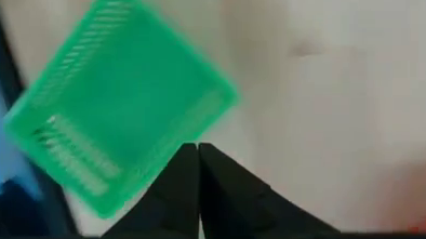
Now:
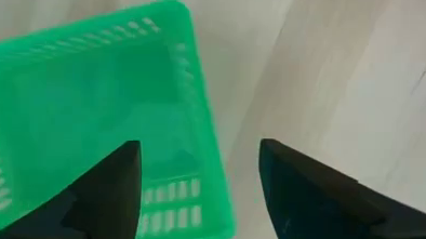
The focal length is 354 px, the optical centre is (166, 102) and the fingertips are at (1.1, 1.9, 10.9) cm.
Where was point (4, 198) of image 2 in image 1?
[115, 169]
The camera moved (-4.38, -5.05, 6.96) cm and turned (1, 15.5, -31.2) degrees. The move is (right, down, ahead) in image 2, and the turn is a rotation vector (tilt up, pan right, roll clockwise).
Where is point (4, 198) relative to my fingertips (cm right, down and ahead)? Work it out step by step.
Match in image 1: (115, 169)
Lens distortion: small
Corrected for the turn = (115, 169) rotated by (-1, -15.5, 31.2) degrees = (-18, 115)
Shift in y = 115 - 198 = -83 px
Pixels from centre = 115 - 102 = 13 px
Depth = (focal length * move down - pixels from centre * move ahead) / shift = (354 * (-5.05) - 13 * 6.96) / (-83) = (-1787.7 - 90.48) / (-83) = -1878.18 / (-83) = 22.6 cm
Right of the camera = (x - centre x) * depth / focal length = (4 - 166) * 22.6 / 354 = -10.3 cm
Down from the camera = (y - centre y) * depth / focal length = (198 - 102) * 22.6 / 354 = 6.1 cm
Offset = (right, down, depth) - fingertips = (-10.3, 6.1, 22.6) - (1.1, 1.9, 10.9) = (-11.4, 4.2, 11.7) cm
Between the fingers? no
